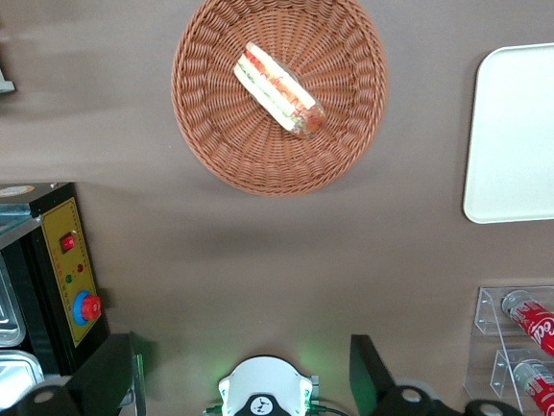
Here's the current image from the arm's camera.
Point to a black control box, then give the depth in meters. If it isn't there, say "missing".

<61, 274>, 0.56 m

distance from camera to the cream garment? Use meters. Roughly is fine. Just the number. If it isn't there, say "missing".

missing

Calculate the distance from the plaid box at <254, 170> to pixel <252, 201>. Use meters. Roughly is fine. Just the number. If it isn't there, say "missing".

missing

